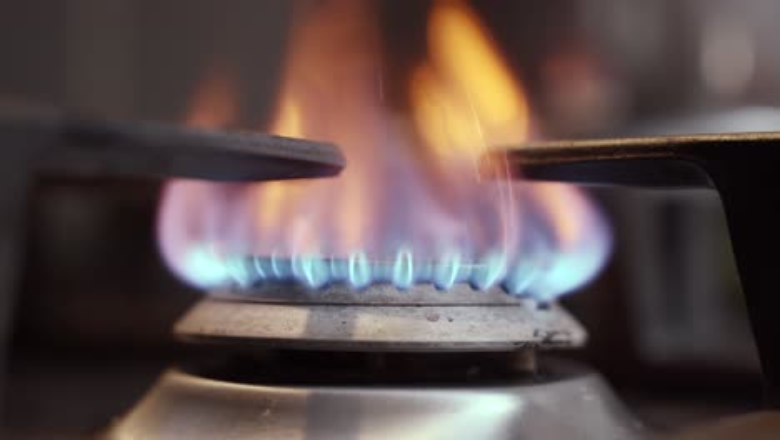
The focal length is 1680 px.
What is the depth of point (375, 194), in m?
0.324
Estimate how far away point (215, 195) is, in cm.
32.7
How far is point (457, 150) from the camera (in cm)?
33.8
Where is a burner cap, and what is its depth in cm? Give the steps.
Pixel: (382, 322)
Edge pixels: (179, 322), (582, 329)
Apparent size = √((582 − 179)² + (329 − 322)²) = 403 px
Real size ≈ 6.9 cm
Depth = focal length × real size / apparent size = 1680 × 6.9 / 403 = 28.8 cm
